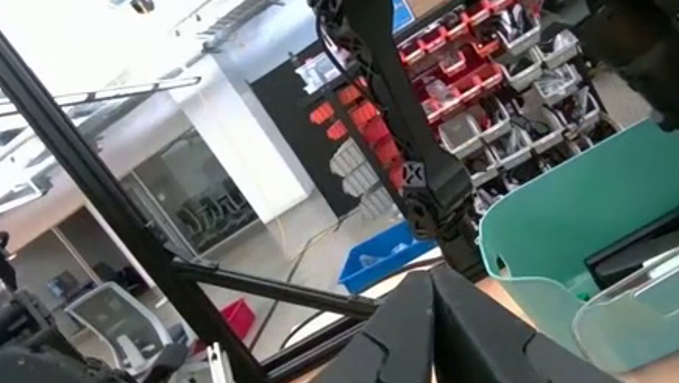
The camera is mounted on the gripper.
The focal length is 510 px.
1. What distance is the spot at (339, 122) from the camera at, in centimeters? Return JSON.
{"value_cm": 273.3}
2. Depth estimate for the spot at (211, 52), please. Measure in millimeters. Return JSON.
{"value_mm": 5125}
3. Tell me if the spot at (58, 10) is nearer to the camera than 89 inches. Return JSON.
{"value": false}
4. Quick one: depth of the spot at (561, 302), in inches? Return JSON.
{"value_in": 13.7}
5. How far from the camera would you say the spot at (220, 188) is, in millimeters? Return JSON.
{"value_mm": 5287}
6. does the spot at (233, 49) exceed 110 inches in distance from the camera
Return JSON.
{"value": true}
